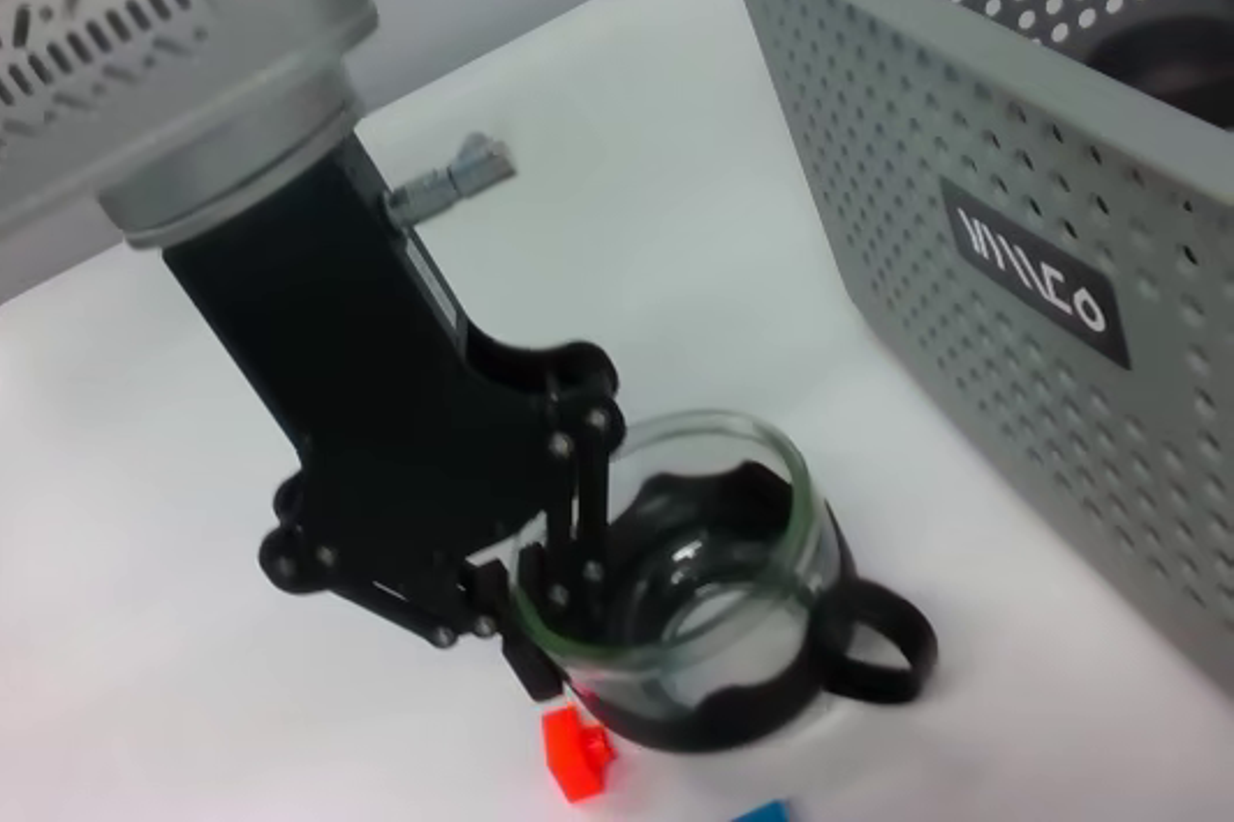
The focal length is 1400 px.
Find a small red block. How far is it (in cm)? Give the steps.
Position in the image: (575, 751)
Edges: (546, 765), (608, 734)
Size in the image = sqrt((608 - 546)^2 + (765 - 734)^2) = 69 px
Actual size: about 1.7 cm
Depth = focal length * actual size / size in the image = 1400 * 1.7 / 69 = 34.5 cm
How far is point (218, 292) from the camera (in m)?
0.26
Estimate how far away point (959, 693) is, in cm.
32.2
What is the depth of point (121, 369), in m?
0.60
